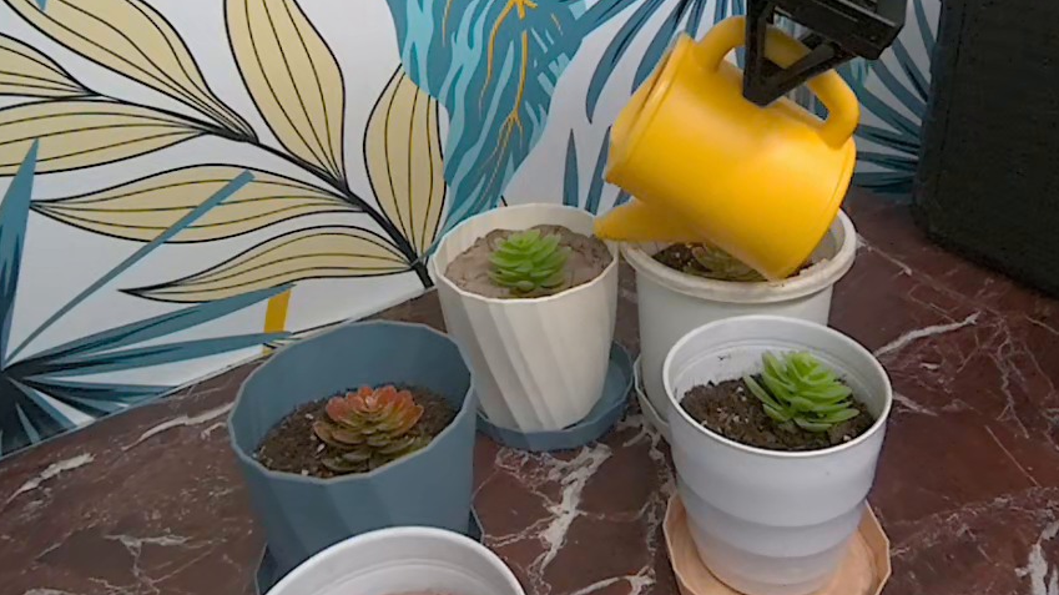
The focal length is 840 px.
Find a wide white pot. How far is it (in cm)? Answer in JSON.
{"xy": [682, 298], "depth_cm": 55.2}
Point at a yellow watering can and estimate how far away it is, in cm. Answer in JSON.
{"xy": [732, 174], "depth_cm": 45.7}
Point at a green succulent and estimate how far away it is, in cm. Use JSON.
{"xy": [800, 392], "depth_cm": 48.6}
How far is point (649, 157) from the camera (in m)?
0.460
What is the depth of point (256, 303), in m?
0.743
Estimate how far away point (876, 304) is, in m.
0.771
